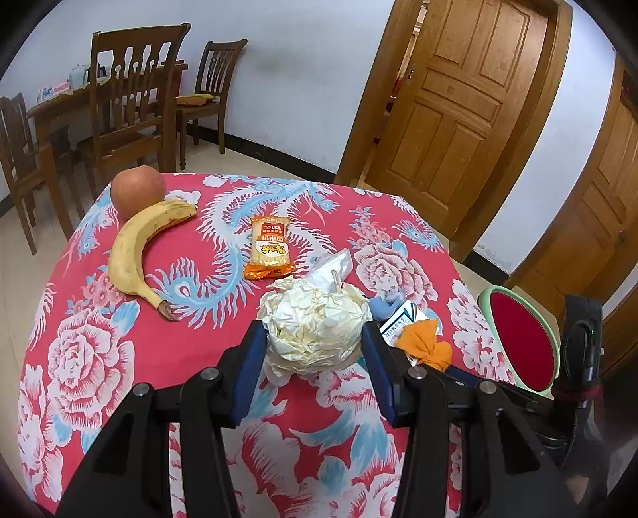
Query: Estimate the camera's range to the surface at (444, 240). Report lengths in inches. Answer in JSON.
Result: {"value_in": 60.8}
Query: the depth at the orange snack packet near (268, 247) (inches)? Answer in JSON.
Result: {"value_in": 9.8}
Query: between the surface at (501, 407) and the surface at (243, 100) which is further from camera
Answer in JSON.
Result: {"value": "surface at (243, 100)"}
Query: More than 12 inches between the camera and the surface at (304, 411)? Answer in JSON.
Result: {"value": false}
